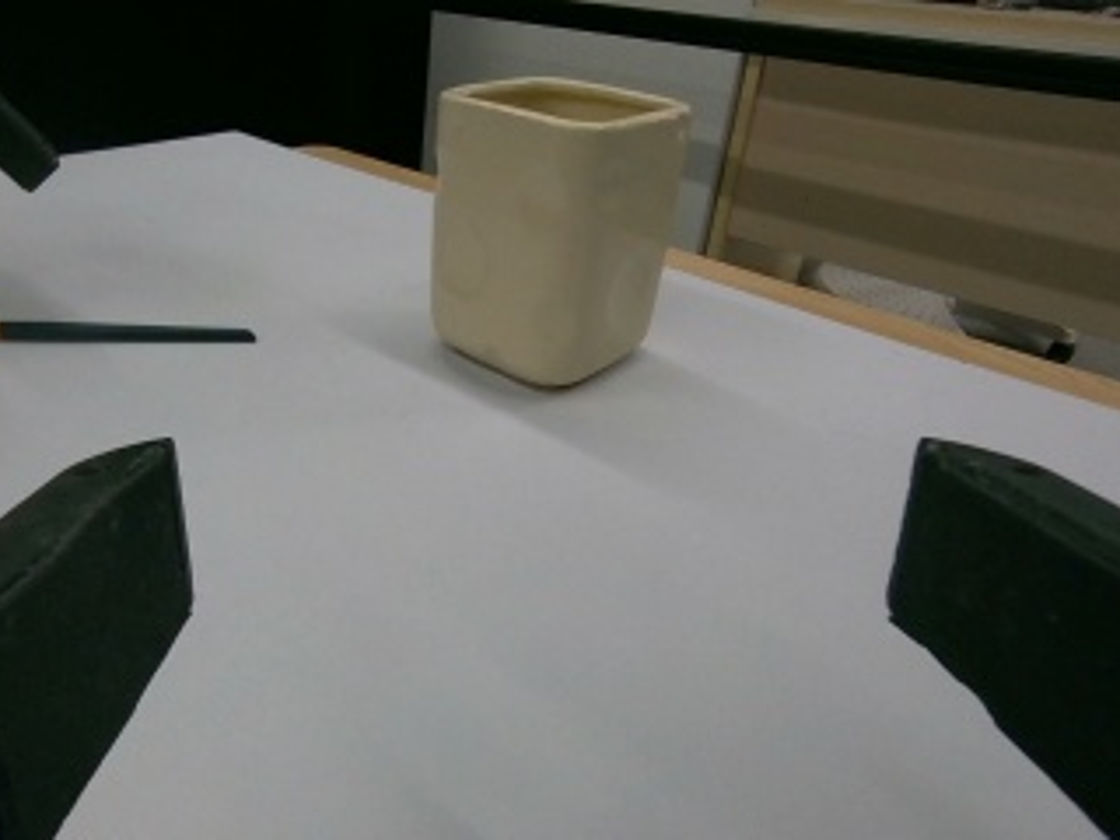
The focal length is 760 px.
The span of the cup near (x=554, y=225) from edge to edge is 9.6cm.
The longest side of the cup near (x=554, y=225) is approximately 13.5cm.
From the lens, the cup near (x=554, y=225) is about 27.2cm away.
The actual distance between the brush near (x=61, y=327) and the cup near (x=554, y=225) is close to 21.9cm.
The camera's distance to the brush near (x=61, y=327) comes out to 33.1cm.
